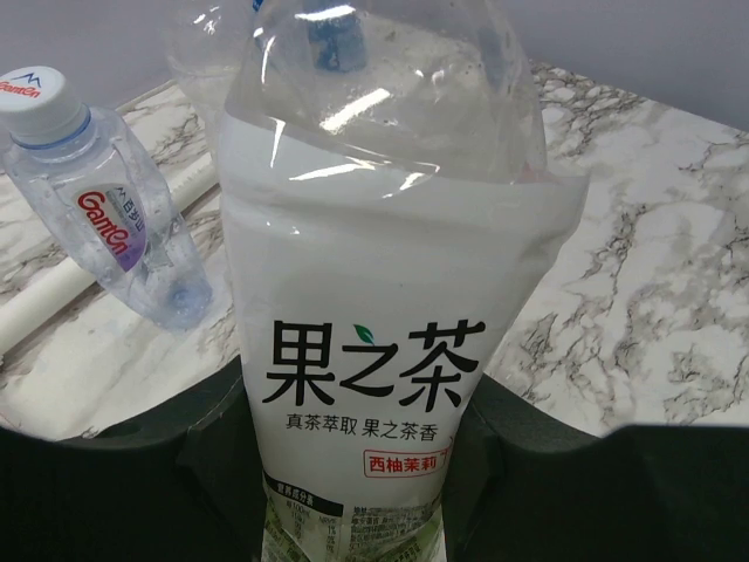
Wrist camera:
Q: The white cap at (x=42, y=108): left or right of the hand? Format: JSON
A: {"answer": "left"}
Q: How far would my fingertips travel in a straight line to get to the white label at (x=375, y=353) in mm? A rough figure will do. Format: JSON
A: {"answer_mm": 67}
Q: How far in front of the end effector tip, along its axis, is the white cap at (x=42, y=108) in mm? A rough figure will do. Format: JSON
A: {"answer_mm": 94}
